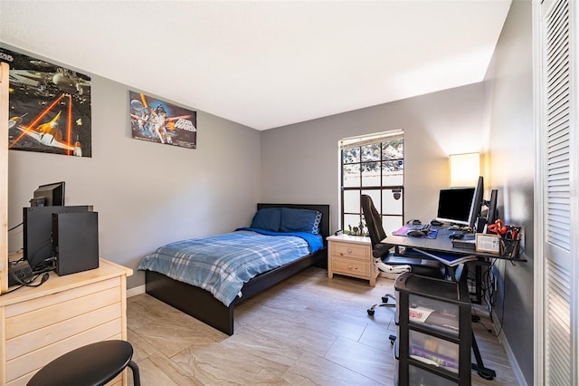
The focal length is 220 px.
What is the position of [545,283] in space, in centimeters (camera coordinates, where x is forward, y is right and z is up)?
(116, 134, -47)

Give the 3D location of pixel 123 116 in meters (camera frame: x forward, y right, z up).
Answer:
(2.78, -2.08, 0.96)

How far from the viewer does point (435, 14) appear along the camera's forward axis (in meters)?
1.70

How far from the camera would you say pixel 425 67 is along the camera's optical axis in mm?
2428

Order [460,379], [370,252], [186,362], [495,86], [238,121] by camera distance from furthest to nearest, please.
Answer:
[238,121]
[370,252]
[495,86]
[186,362]
[460,379]

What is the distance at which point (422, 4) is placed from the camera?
5.32 ft

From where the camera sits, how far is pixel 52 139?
2.25 metres

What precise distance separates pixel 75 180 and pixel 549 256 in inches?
152

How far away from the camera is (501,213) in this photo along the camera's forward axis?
1965 millimetres

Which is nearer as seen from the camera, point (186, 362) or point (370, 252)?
point (186, 362)

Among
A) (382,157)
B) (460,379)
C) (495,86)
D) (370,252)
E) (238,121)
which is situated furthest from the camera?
(238,121)

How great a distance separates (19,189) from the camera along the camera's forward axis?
2.08 m

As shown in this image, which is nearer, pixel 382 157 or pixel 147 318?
pixel 147 318

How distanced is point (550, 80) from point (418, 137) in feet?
6.82

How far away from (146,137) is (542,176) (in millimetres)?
3792

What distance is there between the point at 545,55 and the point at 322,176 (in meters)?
2.94

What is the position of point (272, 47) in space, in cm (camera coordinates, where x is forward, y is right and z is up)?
(208, -16, 136)

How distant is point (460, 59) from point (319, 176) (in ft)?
7.73

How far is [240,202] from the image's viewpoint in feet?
14.3

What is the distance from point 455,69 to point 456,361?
9.07 ft

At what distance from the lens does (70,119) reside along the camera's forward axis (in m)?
2.36

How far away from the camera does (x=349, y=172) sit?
386 centimetres

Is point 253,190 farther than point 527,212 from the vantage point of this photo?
Yes
